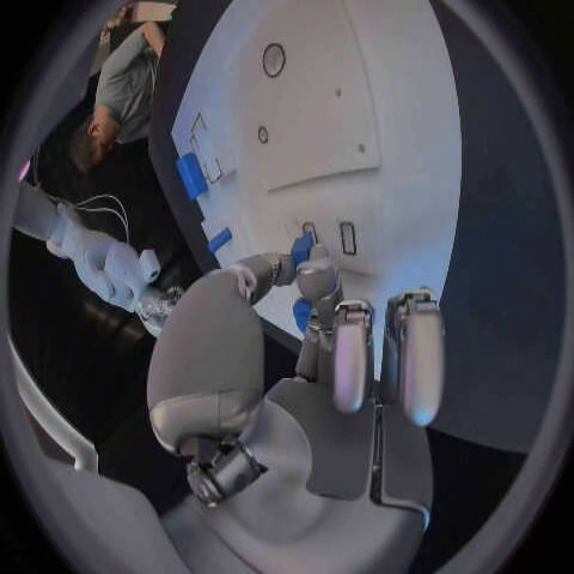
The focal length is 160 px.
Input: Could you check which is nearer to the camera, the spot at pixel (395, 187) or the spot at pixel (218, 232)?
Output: Should be the spot at pixel (395, 187).
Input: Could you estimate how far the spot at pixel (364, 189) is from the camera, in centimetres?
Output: Approximately 9.8cm.
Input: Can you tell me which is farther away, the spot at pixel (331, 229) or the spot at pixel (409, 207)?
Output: The more distant is the spot at pixel (331, 229).
